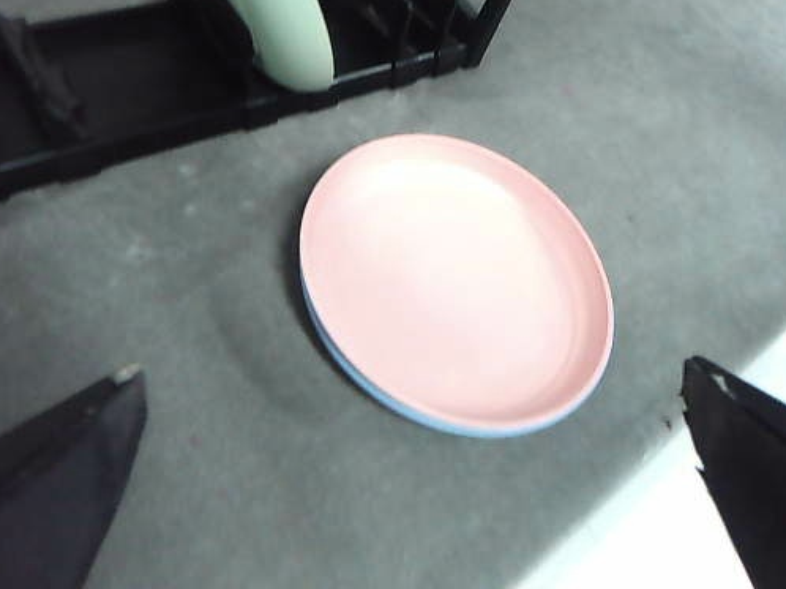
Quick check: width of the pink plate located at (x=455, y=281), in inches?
7.9in
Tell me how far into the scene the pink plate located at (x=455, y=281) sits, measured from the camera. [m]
0.454m
